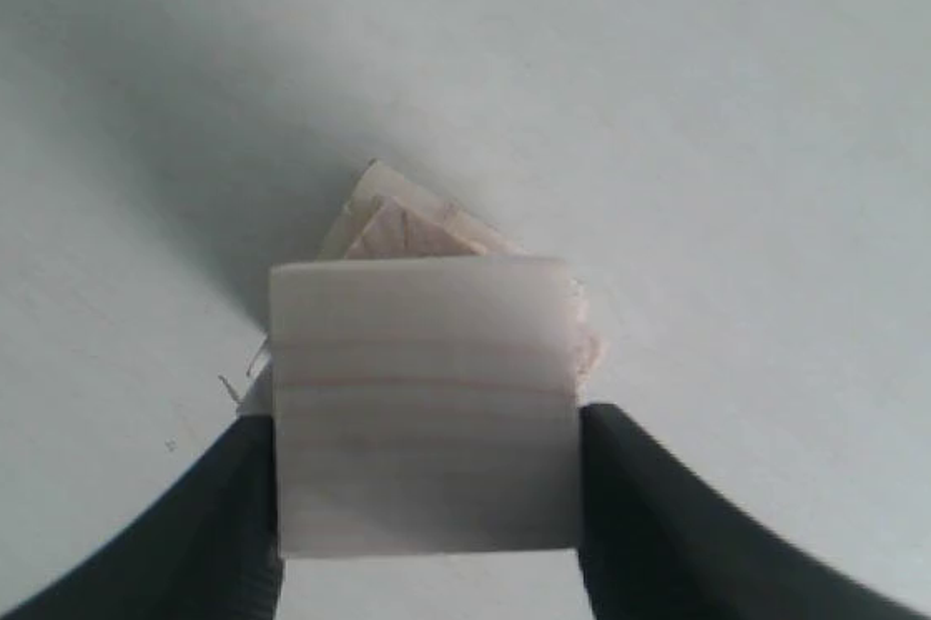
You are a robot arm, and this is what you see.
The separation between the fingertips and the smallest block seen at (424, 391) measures 16 millimetres.
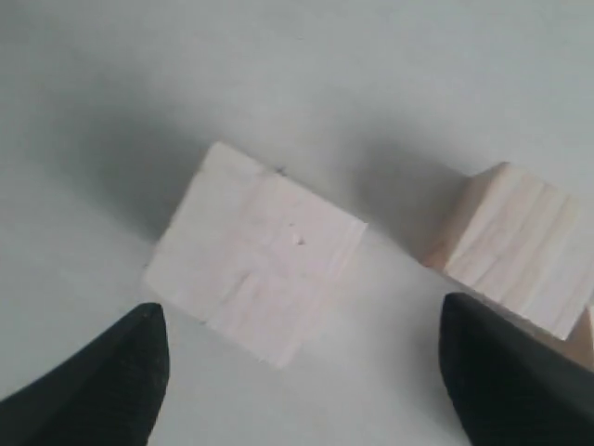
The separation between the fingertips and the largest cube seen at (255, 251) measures 92 millimetres.
